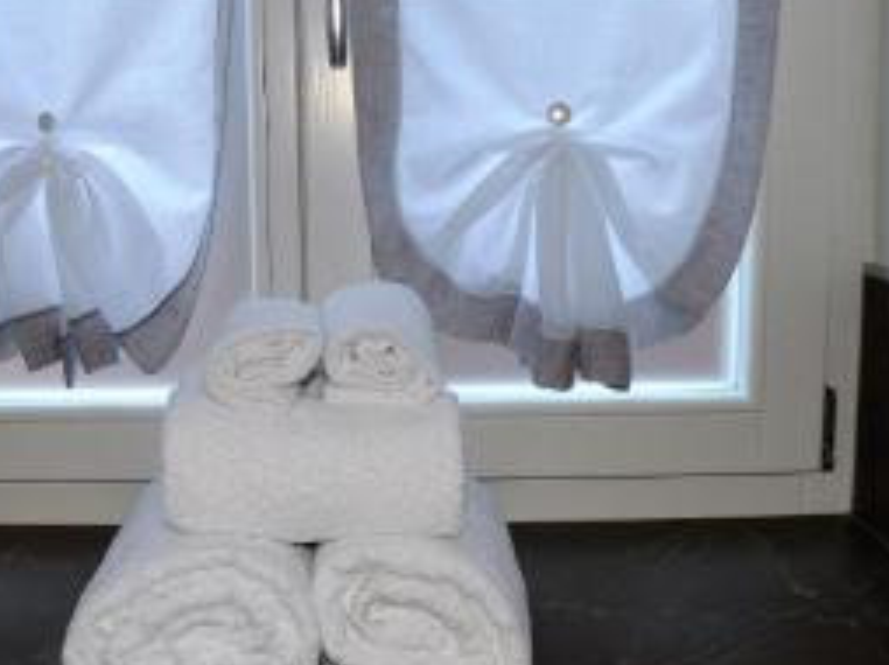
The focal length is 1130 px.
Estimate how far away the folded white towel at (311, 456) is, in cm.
90.0
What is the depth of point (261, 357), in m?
0.963
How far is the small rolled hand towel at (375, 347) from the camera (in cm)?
95.5
